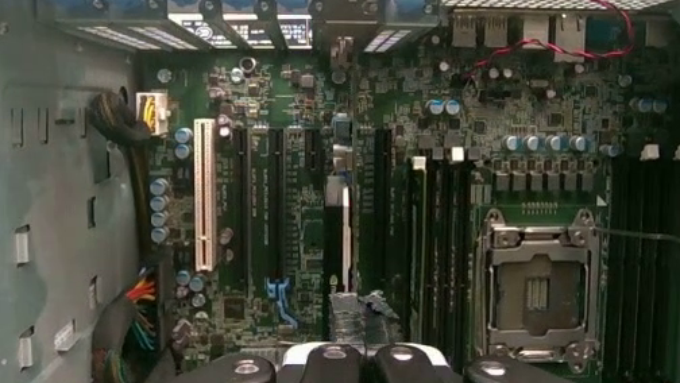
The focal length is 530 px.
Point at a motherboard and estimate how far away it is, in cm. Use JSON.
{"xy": [432, 177], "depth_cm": 31.0}
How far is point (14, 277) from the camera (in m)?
0.185
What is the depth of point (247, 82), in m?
0.307
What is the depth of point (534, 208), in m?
0.317
